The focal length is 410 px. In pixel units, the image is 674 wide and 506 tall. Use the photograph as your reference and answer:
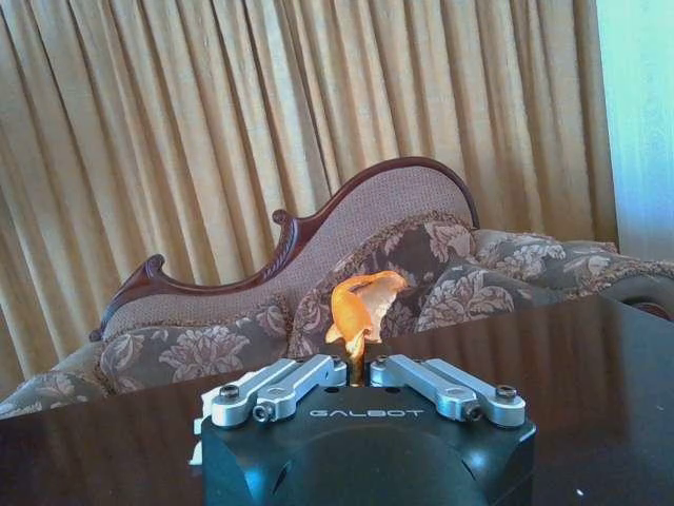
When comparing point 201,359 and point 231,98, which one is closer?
point 201,359

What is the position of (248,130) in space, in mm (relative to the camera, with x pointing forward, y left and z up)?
(2141, 438, 656)

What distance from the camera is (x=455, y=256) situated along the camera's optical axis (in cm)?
144.3

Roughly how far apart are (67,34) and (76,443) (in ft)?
7.538

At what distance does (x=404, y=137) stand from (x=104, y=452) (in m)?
2.078

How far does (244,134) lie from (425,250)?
48.26 inches

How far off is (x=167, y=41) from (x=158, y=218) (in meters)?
0.898

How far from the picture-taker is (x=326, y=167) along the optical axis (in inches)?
86.97

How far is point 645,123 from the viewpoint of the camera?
1.644 m

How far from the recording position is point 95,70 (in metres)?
2.075

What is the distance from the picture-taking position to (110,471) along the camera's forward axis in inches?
15.60

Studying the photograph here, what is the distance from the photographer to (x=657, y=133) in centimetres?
159.7

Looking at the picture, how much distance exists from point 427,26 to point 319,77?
2.035 feet

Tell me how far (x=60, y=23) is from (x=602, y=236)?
3055mm

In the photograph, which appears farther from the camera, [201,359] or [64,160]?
[64,160]

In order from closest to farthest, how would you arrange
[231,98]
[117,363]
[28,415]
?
[28,415] < [117,363] < [231,98]

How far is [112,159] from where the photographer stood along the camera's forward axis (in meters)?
2.154

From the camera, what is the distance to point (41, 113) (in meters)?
2.089

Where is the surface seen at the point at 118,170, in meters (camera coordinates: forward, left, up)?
(2.165, 1.128, 0.455)

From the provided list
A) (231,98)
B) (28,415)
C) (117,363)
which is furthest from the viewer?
(231,98)

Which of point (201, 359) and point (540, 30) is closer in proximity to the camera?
point (201, 359)

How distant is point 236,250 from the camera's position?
2246 millimetres

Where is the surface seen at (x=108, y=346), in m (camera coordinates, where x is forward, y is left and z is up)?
(1.494, 0.813, -0.327)
